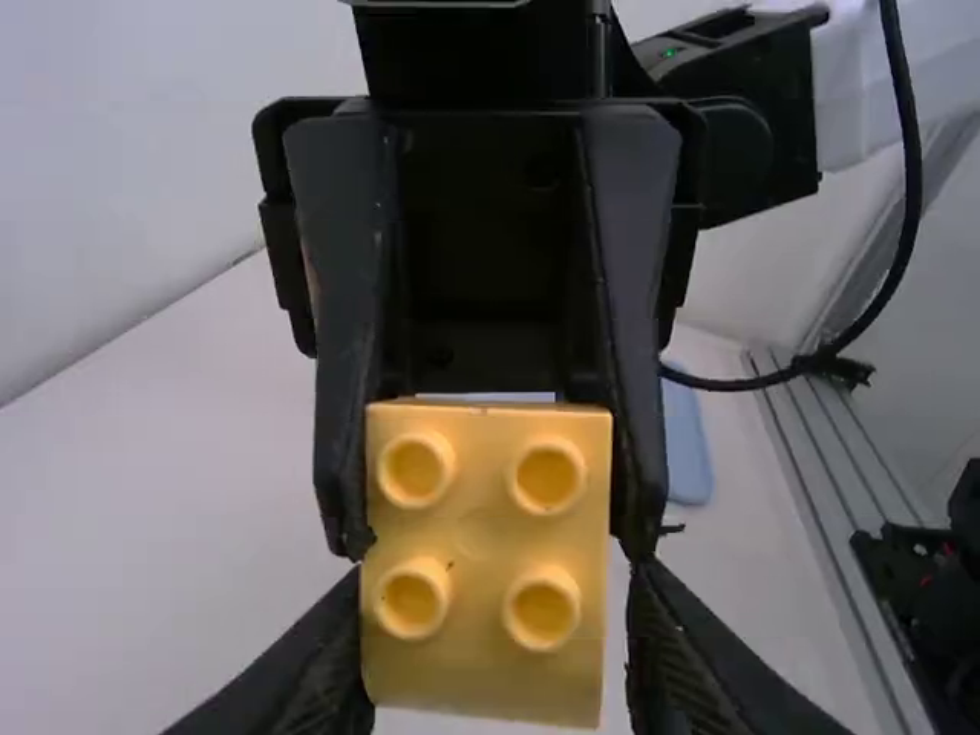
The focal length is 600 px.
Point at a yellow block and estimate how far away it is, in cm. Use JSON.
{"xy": [484, 570], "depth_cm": 7.5}
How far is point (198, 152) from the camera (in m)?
0.599
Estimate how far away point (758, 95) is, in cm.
19.4
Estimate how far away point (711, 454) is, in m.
0.656
